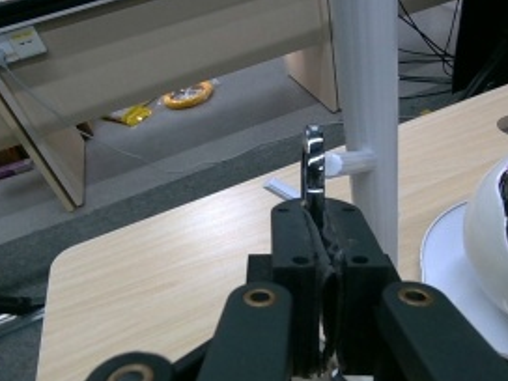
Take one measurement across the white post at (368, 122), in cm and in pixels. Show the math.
Physical size ~ 2.0 cm
Edge pixels: (344, 123), (396, 122)
Apparent size = sqrt((396 - 344)**2 + (123 - 122)**2) = 52 px
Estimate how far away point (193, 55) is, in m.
1.40
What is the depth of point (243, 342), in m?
0.06
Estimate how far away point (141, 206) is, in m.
1.93
